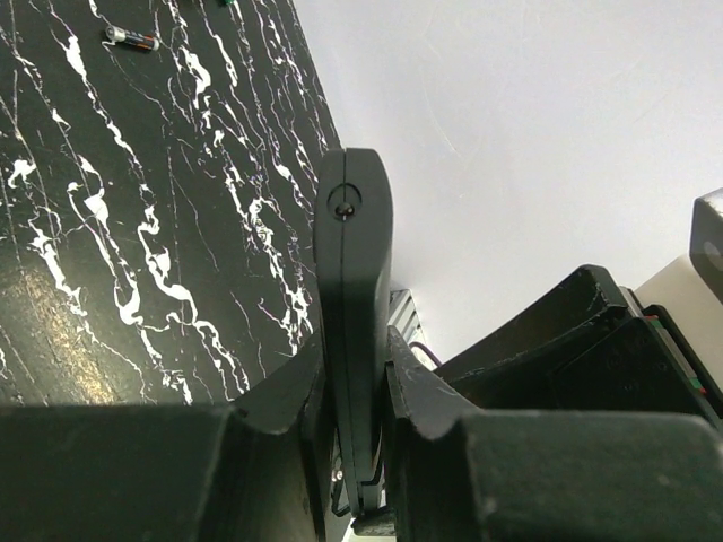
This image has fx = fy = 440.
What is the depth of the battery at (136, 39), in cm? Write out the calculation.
Real size ≈ 4.1 cm
Edge pixels: (107, 32), (158, 45)
Size in the image = √((158 − 107)² + (45 − 32)²) = 53 px
Depth = focal length × real size / size in the image = 440 × 4.1 / 53 = 34.0 cm
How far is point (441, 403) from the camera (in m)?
0.08
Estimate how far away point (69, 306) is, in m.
0.28
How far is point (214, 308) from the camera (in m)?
0.39
